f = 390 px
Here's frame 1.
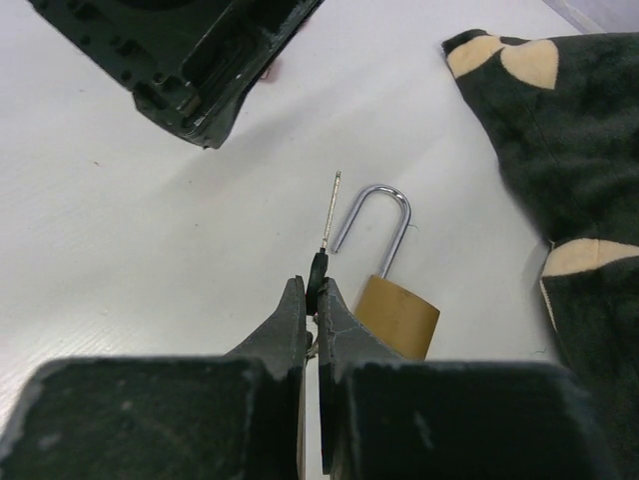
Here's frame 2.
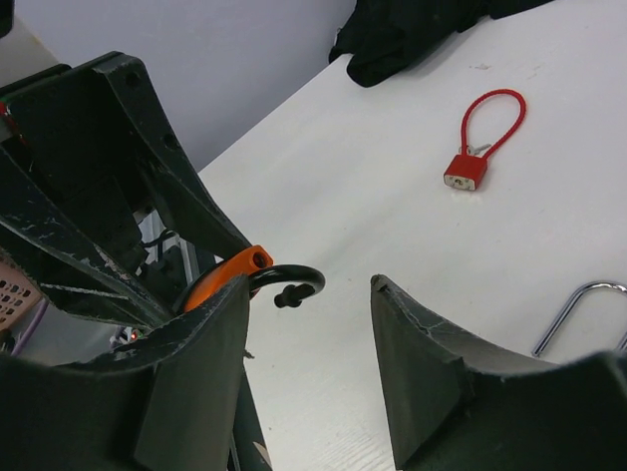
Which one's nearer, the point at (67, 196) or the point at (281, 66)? The point at (67, 196) is closer.
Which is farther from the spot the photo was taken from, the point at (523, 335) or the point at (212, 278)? Probably the point at (523, 335).
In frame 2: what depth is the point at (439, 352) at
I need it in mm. The depth is 76 mm.
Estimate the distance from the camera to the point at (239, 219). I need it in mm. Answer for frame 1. Estimated at 287 mm.
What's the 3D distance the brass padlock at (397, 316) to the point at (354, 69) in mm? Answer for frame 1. I'd say 242 mm.
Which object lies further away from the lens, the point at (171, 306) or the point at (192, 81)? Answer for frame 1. That would be the point at (171, 306).
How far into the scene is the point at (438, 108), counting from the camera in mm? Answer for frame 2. Depth: 480 mm.
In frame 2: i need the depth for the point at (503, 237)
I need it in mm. The point at (503, 237) sits about 344 mm away.
